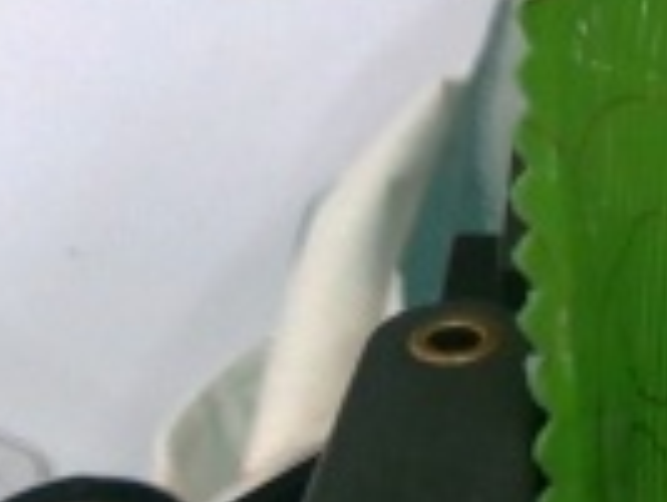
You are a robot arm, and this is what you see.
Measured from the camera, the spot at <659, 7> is 0.08m away.
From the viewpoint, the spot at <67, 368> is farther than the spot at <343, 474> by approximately 0.31m.
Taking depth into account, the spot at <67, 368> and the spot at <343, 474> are 0.32m apart.
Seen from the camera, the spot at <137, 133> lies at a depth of 0.44m.
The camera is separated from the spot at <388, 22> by 0.46m.
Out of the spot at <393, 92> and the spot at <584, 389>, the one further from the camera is the spot at <393, 92>.
